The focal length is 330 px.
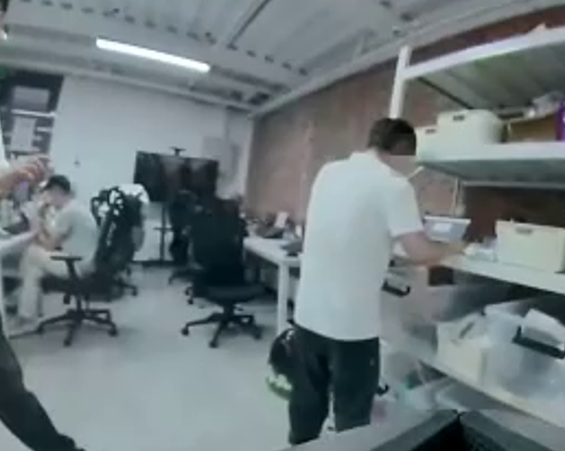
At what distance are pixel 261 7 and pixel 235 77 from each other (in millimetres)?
1717

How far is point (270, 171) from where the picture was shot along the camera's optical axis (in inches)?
185.58

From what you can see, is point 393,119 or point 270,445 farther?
point 270,445

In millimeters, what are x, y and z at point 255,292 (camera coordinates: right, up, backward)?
(-234, -533, -2829)

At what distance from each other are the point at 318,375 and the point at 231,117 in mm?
4949

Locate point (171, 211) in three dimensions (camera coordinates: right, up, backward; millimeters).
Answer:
(-1438, 186, -4679)

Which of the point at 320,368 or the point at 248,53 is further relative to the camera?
the point at 248,53

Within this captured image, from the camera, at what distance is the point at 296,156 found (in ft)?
13.162

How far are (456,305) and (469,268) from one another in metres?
0.226

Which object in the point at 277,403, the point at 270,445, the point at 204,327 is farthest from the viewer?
the point at 204,327

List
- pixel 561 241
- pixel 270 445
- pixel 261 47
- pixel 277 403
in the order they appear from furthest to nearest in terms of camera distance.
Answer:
pixel 261 47
pixel 277 403
pixel 270 445
pixel 561 241

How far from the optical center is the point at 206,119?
537.8 centimetres

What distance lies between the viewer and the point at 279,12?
2.978 metres

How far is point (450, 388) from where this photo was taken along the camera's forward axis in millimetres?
1107

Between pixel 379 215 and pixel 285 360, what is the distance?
1.277m

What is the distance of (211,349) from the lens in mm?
2653

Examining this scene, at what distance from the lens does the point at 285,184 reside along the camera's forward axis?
419.8 centimetres

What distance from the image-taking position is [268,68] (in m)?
4.181

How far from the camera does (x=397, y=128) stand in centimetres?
119.9

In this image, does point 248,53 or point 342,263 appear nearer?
point 342,263

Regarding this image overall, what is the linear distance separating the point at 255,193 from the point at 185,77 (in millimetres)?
1875

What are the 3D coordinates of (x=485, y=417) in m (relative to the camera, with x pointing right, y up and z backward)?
(0.056, -0.060, -0.078)

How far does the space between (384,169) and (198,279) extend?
7.167 feet
